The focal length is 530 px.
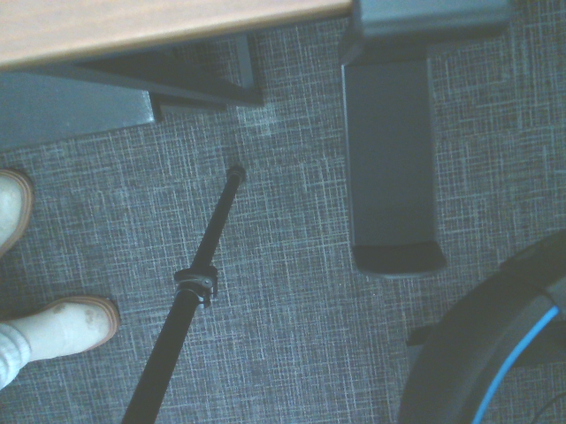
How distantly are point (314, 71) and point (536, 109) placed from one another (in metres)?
0.370

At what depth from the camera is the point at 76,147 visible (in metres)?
0.944

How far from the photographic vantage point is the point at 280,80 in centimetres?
90.2

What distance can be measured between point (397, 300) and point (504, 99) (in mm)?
386

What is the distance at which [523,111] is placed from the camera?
89.2cm

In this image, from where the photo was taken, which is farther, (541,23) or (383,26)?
(541,23)

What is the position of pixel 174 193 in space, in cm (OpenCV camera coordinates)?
(-19.3, -2.4, 94.6)

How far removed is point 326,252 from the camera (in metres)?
0.948

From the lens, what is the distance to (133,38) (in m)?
0.149

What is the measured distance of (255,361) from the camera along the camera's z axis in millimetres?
991

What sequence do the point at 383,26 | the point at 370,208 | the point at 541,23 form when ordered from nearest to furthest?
the point at 383,26, the point at 370,208, the point at 541,23

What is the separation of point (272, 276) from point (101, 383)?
391 millimetres

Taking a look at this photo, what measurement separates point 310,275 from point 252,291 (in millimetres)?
110

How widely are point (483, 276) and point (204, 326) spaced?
0.505 meters

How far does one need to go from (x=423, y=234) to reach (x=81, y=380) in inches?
37.07

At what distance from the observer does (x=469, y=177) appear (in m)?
0.915

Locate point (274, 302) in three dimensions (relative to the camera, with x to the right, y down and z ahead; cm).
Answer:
(-1.7, 17.3, 96.9)

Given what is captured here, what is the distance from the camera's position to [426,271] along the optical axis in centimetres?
24.4

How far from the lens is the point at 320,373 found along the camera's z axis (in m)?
0.989

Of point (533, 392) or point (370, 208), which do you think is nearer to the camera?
point (370, 208)

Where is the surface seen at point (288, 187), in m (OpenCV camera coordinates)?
(0.008, -0.034, 0.932)

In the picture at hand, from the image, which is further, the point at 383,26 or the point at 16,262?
the point at 16,262

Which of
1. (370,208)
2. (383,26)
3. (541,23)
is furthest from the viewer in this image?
(541,23)
